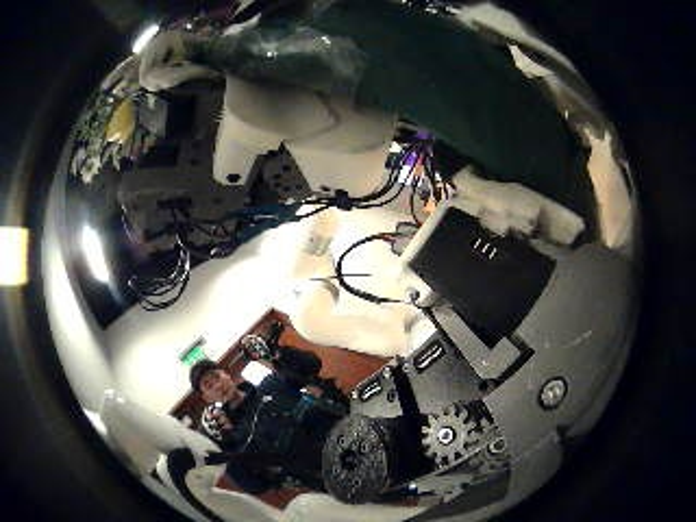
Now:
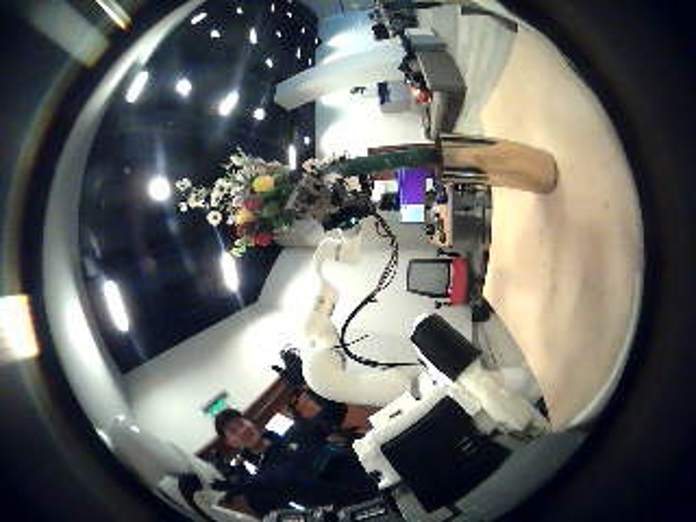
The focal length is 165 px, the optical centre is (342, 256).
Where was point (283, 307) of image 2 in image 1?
[266, 250]
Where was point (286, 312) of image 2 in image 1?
[269, 256]
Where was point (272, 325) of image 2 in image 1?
[254, 269]
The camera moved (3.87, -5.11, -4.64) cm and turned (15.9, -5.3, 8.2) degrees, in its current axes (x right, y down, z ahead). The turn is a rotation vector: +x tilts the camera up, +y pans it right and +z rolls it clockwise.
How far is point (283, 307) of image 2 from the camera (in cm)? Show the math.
Same point in image 1: (266, 250)
Lens distortion: small
With the camera's turn undone = (266, 250) rotated by (-15.9, 5.3, -8.2) degrees = (285, 306)
Disparity in x = 285 − 283 = 2 px, too small to triangulate
Depth by eye ≈ 241.1 cm
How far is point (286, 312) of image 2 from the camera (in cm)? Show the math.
Same point in image 1: (269, 256)
Lens distortion: small
With the camera's turn undone = (269, 256) rotated by (-15.9, 5.3, -8.2) degrees = (288, 312)
Disparity in x = 288 − 286 = 2 px, too small to triangulate
Depth by eye ≈ 235.6 cm
